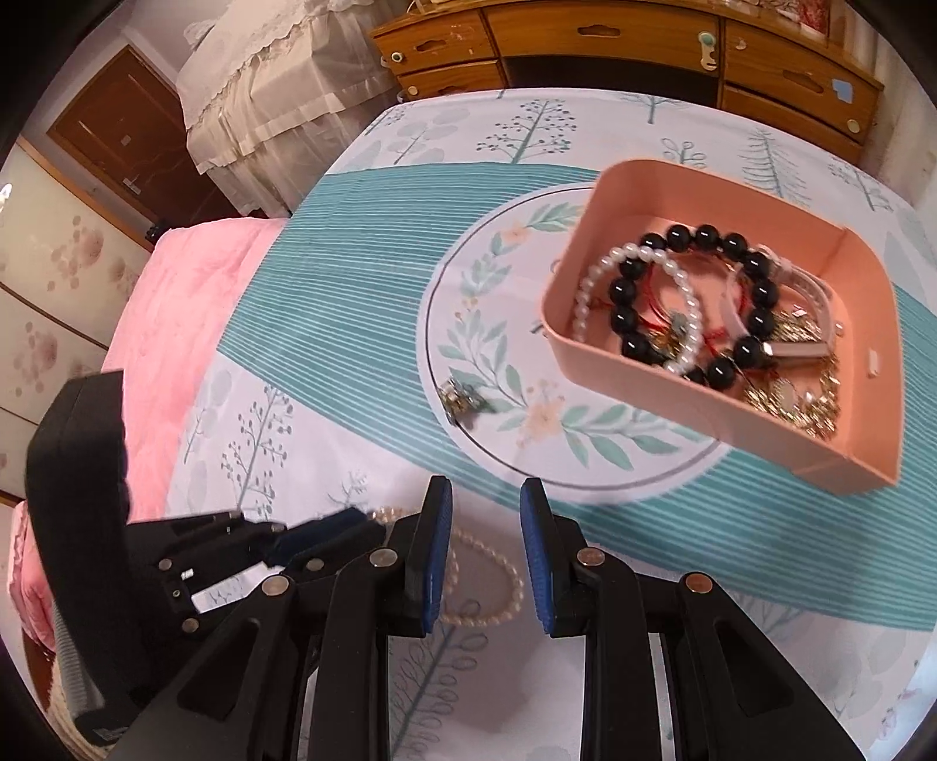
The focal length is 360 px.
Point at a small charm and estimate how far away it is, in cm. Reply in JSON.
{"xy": [460, 400], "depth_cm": 18.7}
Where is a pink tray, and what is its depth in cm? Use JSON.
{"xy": [639, 196], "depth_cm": 17.3}
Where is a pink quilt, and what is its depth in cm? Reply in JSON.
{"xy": [193, 281], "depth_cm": 65.0}
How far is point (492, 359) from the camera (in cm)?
19.1
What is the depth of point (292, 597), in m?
0.061
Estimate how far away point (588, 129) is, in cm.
23.1
